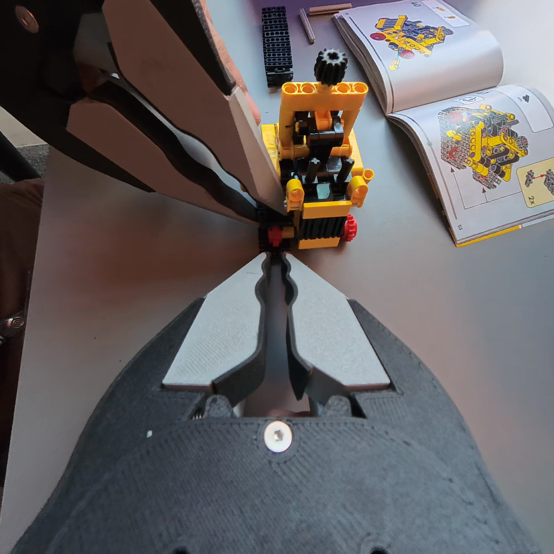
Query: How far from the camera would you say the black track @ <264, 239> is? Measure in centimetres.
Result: I'd estimate 15.7 cm.
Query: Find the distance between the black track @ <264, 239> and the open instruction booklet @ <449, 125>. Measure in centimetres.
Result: 15.5 cm
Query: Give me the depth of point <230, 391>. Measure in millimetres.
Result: It's roughly 67 mm from the lens.
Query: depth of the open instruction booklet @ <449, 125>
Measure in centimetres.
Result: The depth is 16.6 cm.
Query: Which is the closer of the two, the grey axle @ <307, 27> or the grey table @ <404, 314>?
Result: The grey table, I think.
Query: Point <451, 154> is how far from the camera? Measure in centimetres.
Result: 16.2 cm, roughly.
